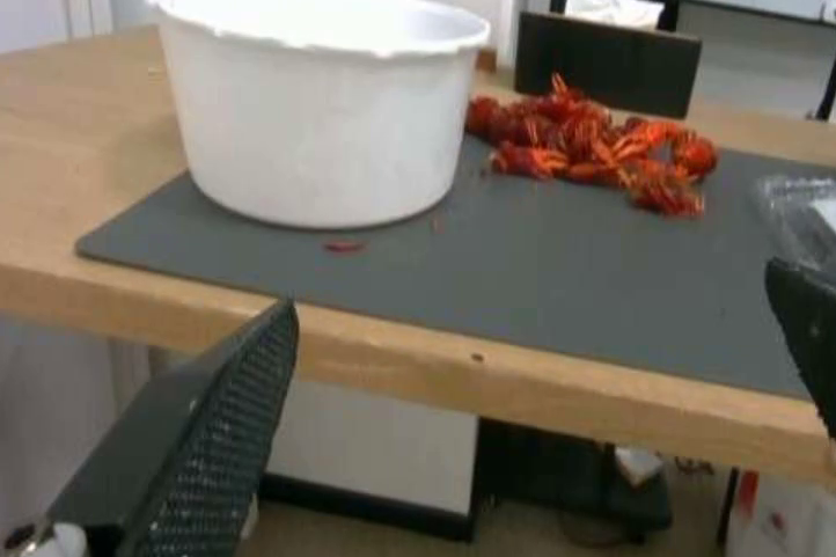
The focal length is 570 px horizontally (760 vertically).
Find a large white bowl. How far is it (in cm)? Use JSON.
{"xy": [321, 94], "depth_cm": 30.1}
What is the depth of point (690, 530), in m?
1.278
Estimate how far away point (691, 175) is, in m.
0.508
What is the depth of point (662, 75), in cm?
71.2
